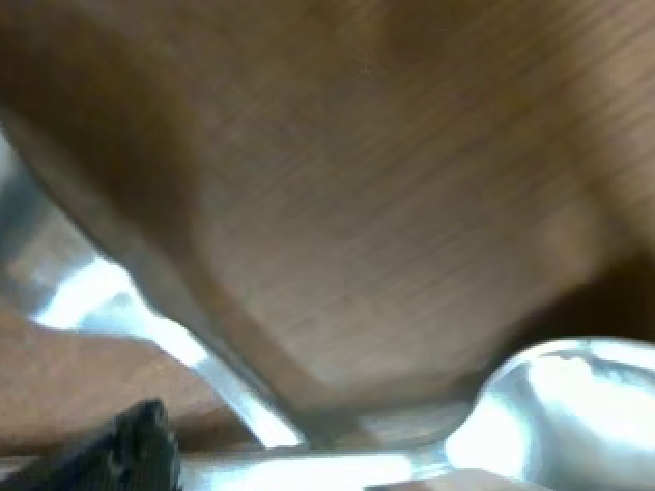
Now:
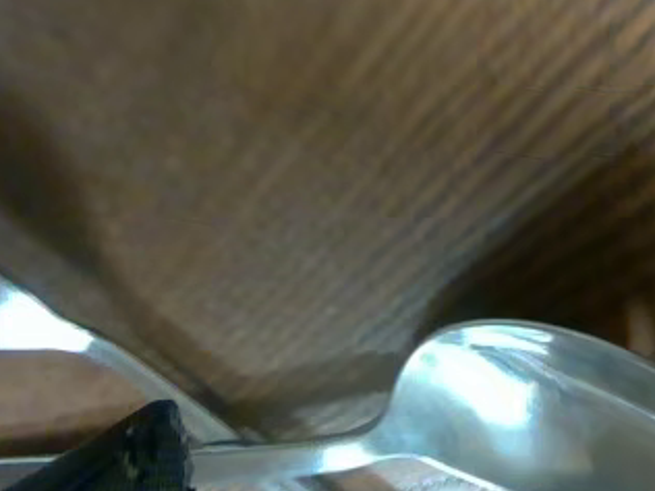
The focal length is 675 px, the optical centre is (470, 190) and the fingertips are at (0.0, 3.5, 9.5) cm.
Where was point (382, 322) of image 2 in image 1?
[472, 338]
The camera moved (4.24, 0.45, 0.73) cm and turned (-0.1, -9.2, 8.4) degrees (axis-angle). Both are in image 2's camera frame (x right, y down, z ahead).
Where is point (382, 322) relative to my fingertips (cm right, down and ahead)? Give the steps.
Same point in image 1: (472, 338)
Lens distortion: small
Corrected for the turn = (472, 338) rotated by (0.1, 9.2, -8.4) degrees = (603, 329)
Shift in x = 603 − 382 = 221 px
Pixels from centre = 603 − 470 = 133 px
Depth = (focal length × move right − pixels from centre × move ahead) ÷ shift = (675 × 4.24 − 133 × 0.73) ÷ 221 = (2862 − 97.09) ÷ 221 = 2764.91 ÷ 221 = 12.5 cm
Right of the camera = (x − centre x) × depth ÷ focal length = (382 − 470) × 12.5 ÷ 675 = -1.6 cm
Down from the camera = (y − centre y) × depth ÷ focal length = (322 − 190) × 12.5 ÷ 675 = 2.4 cm
Offset = (right, down, depth) − fingertips = (-1.6, 2.4, 12.5) − (0.0, 3.5, 9.5) = (-1.6, -1.1, 3.0) cm
Is that point where the fingertips would close? no
